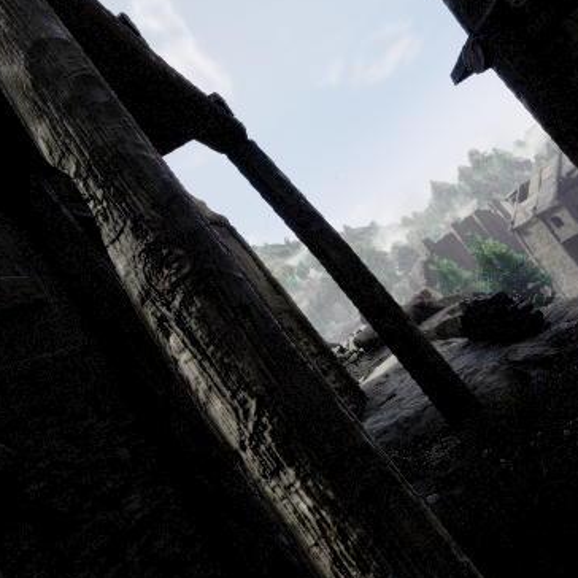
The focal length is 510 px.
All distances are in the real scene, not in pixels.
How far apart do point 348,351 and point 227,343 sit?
21171mm

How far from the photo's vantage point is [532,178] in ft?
155

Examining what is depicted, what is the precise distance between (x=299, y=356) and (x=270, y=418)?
244mm

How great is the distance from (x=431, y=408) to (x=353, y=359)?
1279cm

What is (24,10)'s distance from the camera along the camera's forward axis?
7.32ft

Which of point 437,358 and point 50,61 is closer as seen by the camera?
point 50,61

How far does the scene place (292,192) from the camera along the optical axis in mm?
6564

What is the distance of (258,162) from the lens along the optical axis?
6.62 metres

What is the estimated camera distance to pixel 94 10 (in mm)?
3319

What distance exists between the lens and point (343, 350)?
77.6 ft

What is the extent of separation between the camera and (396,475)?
187 cm

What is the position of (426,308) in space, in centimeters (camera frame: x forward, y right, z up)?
(2057, 526, -61)

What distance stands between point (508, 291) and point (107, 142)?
32.8 m

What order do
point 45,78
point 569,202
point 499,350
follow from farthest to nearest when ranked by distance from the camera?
point 569,202 > point 499,350 > point 45,78

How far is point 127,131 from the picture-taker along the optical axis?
211 cm

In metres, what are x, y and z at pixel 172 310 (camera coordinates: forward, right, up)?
(1.91, -0.44, -0.07)

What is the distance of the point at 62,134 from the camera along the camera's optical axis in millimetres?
2066

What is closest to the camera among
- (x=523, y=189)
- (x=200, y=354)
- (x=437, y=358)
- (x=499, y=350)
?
(x=200, y=354)

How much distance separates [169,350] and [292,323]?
30.7 ft

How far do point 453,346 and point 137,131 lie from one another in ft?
33.8

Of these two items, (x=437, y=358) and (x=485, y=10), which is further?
(x=437, y=358)

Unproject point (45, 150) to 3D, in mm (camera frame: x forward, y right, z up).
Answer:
(2095, -1075, 614)
